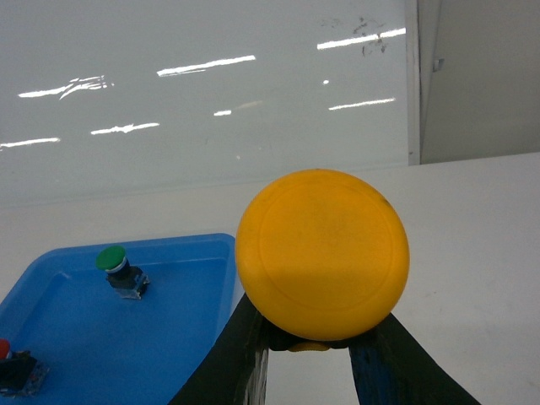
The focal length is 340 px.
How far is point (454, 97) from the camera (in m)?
0.570
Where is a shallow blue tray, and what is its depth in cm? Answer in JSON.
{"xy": [111, 349], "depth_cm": 40.5}
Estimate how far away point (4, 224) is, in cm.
66.0
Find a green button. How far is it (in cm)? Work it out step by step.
Position in the image: (113, 255)
Edges: (96, 265), (125, 250)
Apparent span = √((125 − 96)² + (265 − 250)²) = 33 px
Real span ≈ 4.0 cm
Distance from the camera = focal length × real span ÷ apparent span = 340 × 4.0 ÷ 33 = 41.2 cm
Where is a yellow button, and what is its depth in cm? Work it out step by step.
Position in the image: (323, 248)
Edges: (236, 255), (407, 255)
Apparent span = 407 − 236 = 171 px
Real span ≈ 3.6 cm
Distance from the camera = focal length × real span ÷ apparent span = 340 × 3.6 ÷ 171 = 7.2 cm
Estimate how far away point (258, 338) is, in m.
0.068
